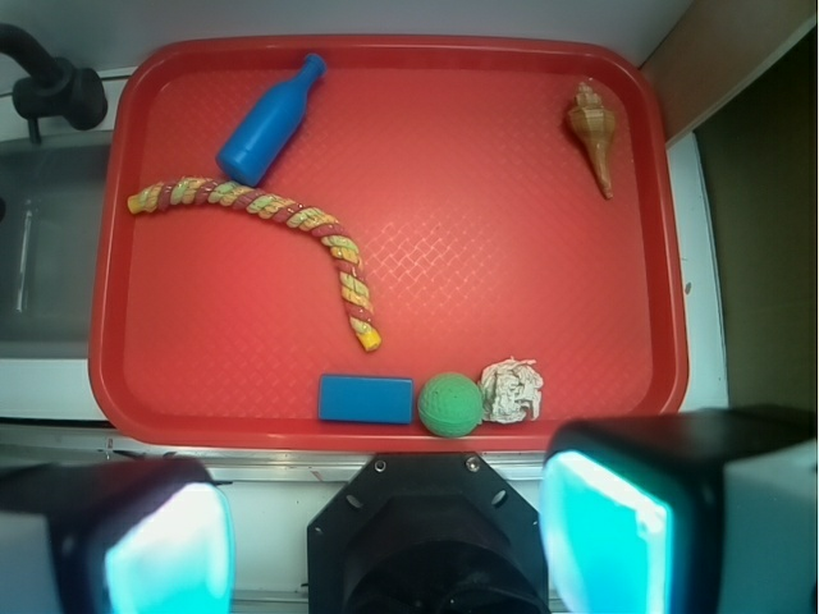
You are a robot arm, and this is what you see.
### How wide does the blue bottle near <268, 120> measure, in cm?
3.5

